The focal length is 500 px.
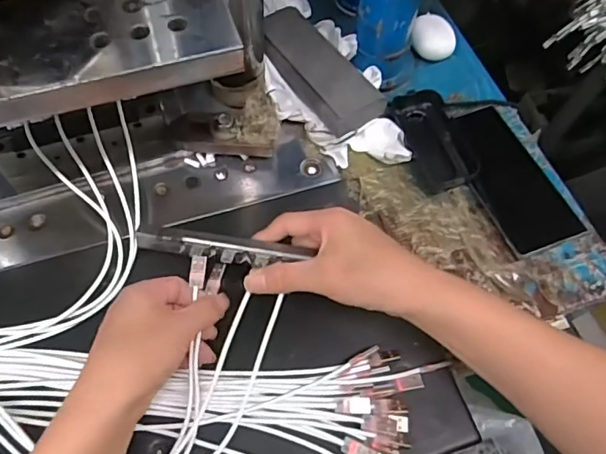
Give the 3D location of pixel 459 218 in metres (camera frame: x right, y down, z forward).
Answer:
(0.147, -0.008, 0.490)

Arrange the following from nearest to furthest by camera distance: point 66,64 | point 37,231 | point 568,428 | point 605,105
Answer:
point 66,64 < point 568,428 < point 37,231 < point 605,105

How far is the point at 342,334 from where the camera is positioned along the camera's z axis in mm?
435

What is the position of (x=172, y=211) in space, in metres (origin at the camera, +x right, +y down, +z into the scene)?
(-0.128, -0.015, 0.483)

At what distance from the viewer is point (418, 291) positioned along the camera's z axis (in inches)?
14.65

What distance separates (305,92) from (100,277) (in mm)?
262

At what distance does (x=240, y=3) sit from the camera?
1.422 feet

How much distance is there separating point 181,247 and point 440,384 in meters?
0.245

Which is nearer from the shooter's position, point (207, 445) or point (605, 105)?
point (207, 445)

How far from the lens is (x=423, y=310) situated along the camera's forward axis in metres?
0.371

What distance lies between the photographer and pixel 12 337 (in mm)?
399

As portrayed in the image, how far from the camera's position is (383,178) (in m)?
0.505

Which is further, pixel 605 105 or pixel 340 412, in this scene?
pixel 605 105

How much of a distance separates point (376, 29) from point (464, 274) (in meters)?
0.249

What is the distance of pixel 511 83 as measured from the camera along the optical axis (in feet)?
5.463

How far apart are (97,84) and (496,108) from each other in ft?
1.363

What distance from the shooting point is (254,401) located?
1.288 feet

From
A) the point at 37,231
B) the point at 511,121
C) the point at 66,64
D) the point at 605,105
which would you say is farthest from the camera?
the point at 605,105

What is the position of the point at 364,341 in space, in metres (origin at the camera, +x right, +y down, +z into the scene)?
(0.052, 0.099, 0.435)

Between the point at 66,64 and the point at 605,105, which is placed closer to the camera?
the point at 66,64

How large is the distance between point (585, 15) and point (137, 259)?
0.664m

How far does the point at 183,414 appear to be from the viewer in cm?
38.7

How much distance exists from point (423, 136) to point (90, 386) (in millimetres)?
387
